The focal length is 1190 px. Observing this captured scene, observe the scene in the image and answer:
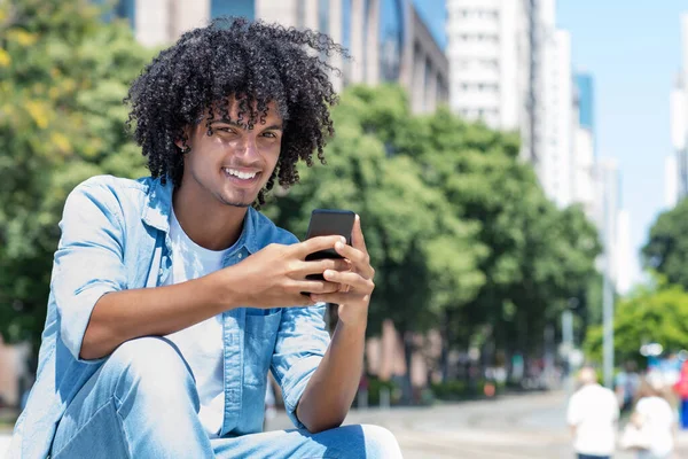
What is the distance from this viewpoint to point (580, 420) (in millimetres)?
13844

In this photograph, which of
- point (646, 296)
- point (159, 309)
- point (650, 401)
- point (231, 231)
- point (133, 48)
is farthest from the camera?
point (646, 296)

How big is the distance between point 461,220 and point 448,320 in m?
6.99

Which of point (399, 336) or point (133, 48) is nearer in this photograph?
point (133, 48)

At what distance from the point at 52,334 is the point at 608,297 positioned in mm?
32071

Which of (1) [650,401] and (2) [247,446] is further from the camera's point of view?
(1) [650,401]

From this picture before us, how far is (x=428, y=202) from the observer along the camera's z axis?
3666cm

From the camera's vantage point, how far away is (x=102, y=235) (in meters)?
2.73

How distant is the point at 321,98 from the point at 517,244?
44937 millimetres

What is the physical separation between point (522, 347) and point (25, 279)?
41786mm

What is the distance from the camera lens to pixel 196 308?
2518 mm

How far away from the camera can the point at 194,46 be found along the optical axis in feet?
9.76

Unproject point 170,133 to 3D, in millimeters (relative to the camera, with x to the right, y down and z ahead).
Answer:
(-442, -243, 3029)

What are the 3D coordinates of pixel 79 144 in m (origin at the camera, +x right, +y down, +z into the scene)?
(-4.29, -1.38, 19.31)

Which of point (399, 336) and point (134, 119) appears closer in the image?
point (134, 119)

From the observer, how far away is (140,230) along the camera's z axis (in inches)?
113

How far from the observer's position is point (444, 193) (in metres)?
45.7

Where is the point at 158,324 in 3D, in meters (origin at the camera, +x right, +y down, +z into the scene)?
(-0.39, 0.20, 2.52)

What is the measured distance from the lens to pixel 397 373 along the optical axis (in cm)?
6059

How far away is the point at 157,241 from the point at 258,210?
2.11 feet

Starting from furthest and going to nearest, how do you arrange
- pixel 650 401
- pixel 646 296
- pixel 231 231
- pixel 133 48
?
1. pixel 646 296
2. pixel 133 48
3. pixel 650 401
4. pixel 231 231

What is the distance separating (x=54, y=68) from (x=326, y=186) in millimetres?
12051

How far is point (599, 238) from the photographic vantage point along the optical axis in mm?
60562
